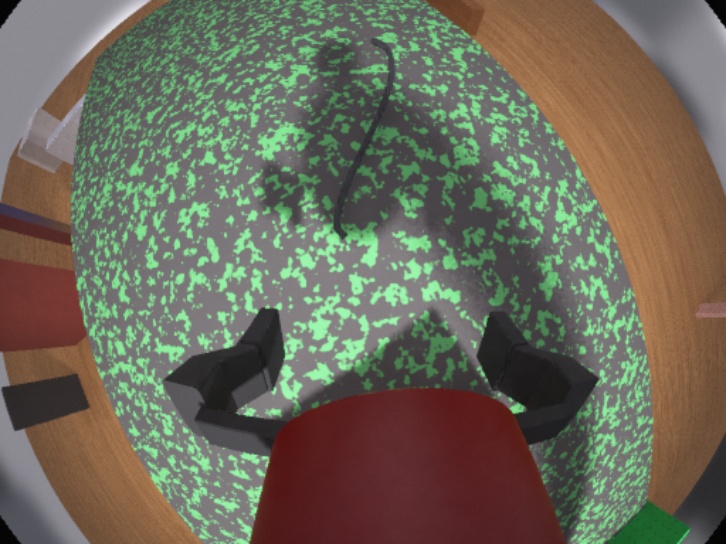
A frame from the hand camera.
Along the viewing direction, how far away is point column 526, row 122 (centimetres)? That's 21.2cm.
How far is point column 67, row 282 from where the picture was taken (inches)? Close to 29.9in.
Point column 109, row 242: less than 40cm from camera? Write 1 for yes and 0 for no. 1
